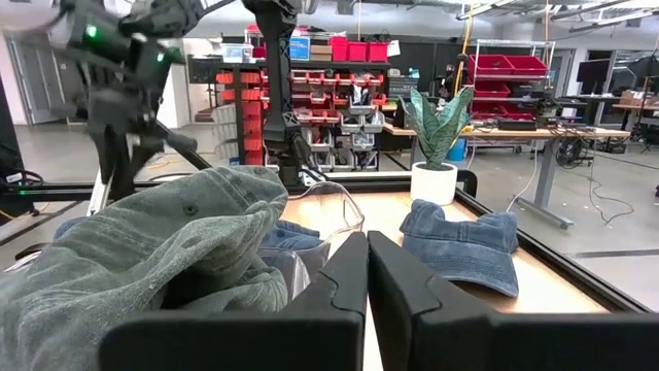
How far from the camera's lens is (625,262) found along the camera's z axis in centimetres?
219.9

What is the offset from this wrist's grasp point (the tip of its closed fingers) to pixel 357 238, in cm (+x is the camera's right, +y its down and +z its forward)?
(-0.3, -0.4, -1.3)

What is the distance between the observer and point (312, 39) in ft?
7.175

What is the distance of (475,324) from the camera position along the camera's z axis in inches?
1.57

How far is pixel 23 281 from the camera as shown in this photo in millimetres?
169

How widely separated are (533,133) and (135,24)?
2505 millimetres

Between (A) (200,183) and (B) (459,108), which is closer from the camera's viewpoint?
(A) (200,183)

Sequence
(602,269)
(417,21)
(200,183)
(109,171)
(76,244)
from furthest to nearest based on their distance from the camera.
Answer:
(417,21) > (602,269) > (109,171) > (200,183) > (76,244)

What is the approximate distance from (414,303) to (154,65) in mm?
503

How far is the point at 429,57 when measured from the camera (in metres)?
4.529

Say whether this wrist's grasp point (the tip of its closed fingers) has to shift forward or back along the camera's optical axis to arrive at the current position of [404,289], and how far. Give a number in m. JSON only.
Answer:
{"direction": "back", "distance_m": 0.043}

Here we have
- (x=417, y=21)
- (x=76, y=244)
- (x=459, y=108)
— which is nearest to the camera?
(x=76, y=244)

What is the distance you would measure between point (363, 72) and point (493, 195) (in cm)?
190.2

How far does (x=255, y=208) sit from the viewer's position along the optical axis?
0.784 ft

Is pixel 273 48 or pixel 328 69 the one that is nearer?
pixel 273 48

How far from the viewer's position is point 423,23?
4.523m

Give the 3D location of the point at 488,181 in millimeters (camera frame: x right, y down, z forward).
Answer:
(1766, -69, 3693)

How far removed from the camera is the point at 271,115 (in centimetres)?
71.4

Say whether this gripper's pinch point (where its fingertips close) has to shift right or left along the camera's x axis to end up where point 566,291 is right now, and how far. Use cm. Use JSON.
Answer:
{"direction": "right", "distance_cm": 28.5}

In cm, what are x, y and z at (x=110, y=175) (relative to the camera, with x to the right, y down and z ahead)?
(-31.4, -1.8, 47.3)

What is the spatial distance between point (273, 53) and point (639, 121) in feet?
19.680

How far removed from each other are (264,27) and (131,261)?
580 mm

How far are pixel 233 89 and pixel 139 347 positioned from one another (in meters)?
2.854

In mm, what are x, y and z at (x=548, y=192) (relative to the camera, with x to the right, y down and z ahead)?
(1888, 35, 2856)

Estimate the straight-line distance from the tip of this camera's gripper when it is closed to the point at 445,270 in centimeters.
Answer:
32.7

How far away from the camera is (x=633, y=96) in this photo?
4619 mm

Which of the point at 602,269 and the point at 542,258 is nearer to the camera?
the point at 542,258
